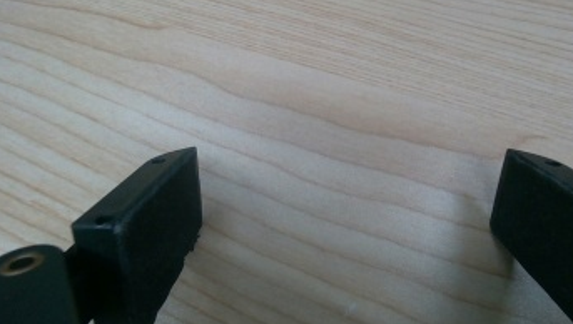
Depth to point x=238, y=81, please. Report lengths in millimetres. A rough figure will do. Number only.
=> 125
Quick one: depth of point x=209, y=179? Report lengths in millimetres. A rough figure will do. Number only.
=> 110
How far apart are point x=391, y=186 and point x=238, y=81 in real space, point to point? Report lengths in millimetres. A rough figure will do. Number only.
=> 62
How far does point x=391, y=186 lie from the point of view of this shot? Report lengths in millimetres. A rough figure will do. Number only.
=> 105
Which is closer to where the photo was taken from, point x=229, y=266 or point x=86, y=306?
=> point x=86, y=306
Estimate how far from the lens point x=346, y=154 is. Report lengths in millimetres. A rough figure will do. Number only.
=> 111
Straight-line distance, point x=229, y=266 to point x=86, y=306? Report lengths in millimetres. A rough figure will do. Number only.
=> 40
